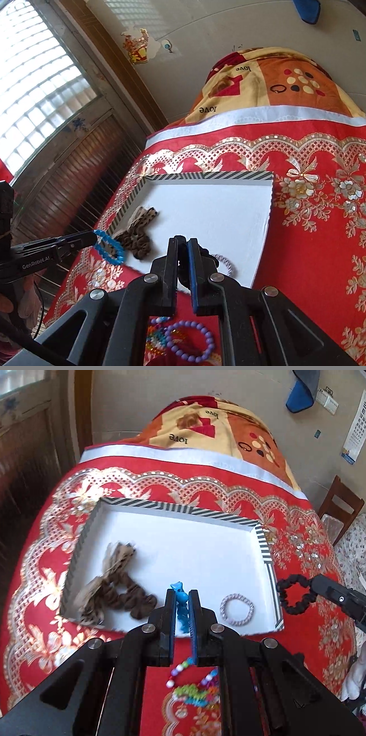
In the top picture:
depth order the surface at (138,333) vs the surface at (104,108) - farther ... the surface at (104,108)
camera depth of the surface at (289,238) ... 21.7 centimeters
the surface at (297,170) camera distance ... 29.4 centimeters
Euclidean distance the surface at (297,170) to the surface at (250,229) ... 16.1 centimeters
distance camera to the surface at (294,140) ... 31.5 centimeters
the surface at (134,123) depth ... 79.1 centimeters
